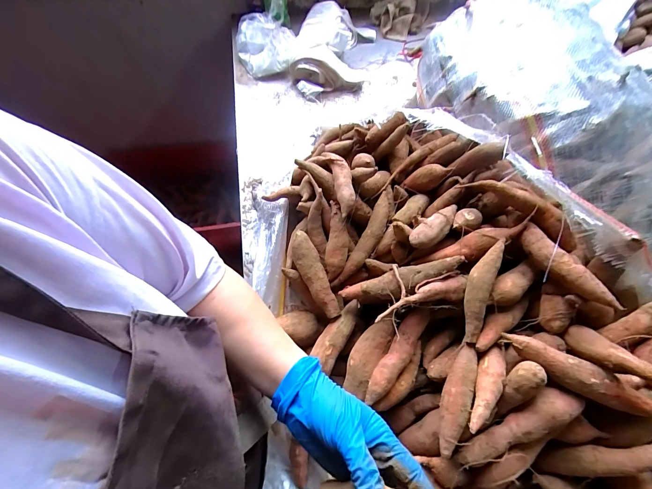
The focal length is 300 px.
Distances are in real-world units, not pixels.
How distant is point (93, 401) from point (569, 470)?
0.488 m

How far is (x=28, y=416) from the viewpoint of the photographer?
0.472ft

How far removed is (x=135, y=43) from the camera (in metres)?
0.970

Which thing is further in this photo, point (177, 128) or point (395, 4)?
point (177, 128)

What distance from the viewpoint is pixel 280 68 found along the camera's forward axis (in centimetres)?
80.6

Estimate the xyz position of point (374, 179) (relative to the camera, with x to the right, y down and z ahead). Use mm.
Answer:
(76, -103, 477)

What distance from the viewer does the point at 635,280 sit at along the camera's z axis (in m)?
0.392

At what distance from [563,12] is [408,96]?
345mm

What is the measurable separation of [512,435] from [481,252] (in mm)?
210

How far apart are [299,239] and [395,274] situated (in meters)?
0.143

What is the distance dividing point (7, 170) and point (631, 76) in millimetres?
730

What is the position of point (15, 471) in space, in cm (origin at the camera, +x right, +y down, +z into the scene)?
(-14.2, 10.4, 13.8)

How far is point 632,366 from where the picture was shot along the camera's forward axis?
300 mm

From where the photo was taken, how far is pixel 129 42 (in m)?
0.972

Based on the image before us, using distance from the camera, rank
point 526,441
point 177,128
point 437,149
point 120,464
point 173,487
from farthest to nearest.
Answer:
point 177,128 > point 437,149 > point 526,441 > point 173,487 > point 120,464

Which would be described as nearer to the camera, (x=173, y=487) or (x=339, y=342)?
(x=173, y=487)

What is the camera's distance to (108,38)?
975 mm

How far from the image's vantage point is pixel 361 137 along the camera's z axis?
52.8 centimetres

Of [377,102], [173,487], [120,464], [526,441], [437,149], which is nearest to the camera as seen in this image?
[120,464]

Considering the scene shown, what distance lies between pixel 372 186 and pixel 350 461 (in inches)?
14.12

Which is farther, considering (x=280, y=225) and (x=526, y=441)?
(x=280, y=225)

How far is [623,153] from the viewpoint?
427mm

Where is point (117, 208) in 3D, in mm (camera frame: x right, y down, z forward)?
(-155, -27, 224)
